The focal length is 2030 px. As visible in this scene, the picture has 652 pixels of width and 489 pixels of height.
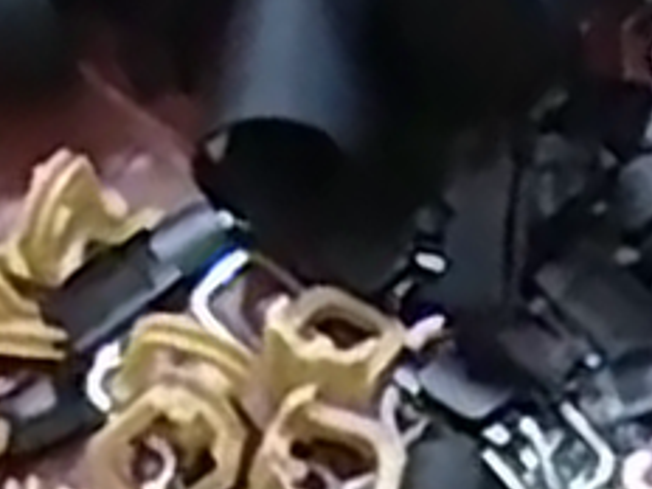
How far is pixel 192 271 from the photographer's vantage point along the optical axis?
0.373m

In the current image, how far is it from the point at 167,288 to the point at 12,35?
0.186 ft

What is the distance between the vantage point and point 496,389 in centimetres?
34.8

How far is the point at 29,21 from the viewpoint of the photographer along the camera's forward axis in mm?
381

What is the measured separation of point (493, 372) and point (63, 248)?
0.087m

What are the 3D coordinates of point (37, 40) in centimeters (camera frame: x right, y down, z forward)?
(-5.4, -3.8, 38.4)

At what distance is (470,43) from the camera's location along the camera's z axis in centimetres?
36.5

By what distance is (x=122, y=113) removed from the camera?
39.9 centimetres

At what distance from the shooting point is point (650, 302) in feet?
1.146

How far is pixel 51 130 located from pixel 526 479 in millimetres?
119

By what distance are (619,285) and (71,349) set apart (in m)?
0.098

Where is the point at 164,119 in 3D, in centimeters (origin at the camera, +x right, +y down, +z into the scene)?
(-3.2, -2.5, 40.0)

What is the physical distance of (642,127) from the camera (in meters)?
0.373

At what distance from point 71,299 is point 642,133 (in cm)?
10.9

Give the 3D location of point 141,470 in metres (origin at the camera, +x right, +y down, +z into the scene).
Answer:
(-0.033, 0.040, 0.359)

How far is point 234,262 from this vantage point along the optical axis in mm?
375

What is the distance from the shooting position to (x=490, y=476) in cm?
33.9

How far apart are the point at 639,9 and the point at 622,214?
53 millimetres
